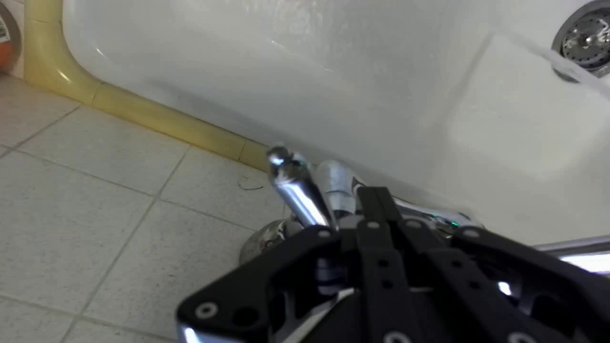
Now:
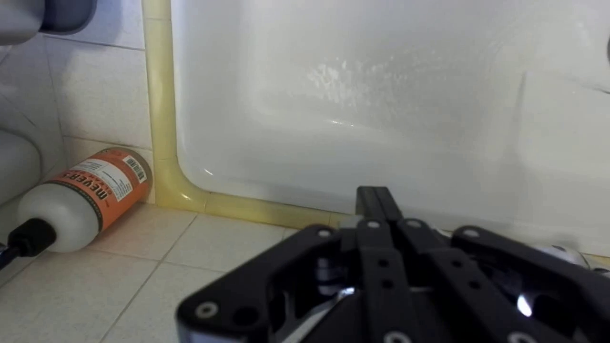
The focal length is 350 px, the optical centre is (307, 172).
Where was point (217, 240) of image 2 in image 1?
[100, 140]
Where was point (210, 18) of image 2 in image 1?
out of view
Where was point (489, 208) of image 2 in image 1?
[407, 170]
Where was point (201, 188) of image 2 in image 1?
[91, 74]
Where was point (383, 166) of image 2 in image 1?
[315, 104]
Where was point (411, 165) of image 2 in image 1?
[344, 111]
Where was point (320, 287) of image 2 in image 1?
on the gripper
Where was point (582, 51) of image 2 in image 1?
[532, 36]
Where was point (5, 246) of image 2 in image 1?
out of view
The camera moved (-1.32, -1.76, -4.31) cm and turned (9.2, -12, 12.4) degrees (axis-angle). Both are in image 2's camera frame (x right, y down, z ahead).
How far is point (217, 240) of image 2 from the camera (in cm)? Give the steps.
Match in image 1: (100, 140)
Lens distortion: small
With the camera's turn undone = (100, 140) rotated by (-9.2, 12, -12.4) degrees = (192, 230)
Shift in x = 192 - 217 = -25 px
Pixels from centre = 192 - 307 = -115 px
Depth = (focal length * move right - pixels from centre * move ahead) / shift = (350 * (-1.32) - (-115) * (-4.31)) / (-25) = (-462 - 495.65) / (-25) = -957.65 / (-25) = 38.3 cm
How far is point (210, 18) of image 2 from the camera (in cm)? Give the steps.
Match in image 1: out of view, so can't triangulate
Depth by eye: about 40.8 cm
